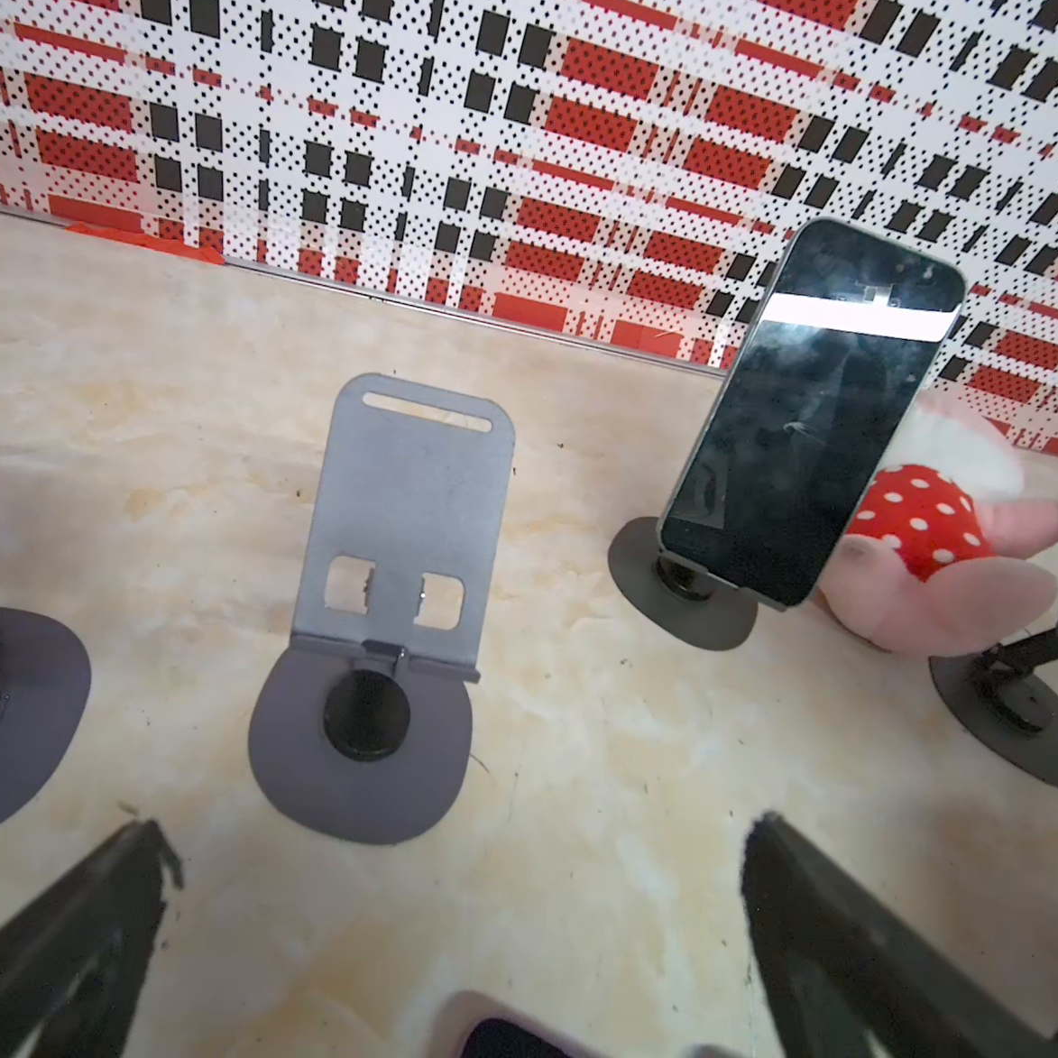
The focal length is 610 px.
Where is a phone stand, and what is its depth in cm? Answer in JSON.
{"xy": [359, 729], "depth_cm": 22.8}
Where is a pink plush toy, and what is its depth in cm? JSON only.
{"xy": [930, 582], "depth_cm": 30.0}
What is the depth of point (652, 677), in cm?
28.5
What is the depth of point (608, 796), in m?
0.240
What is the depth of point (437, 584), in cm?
19.7
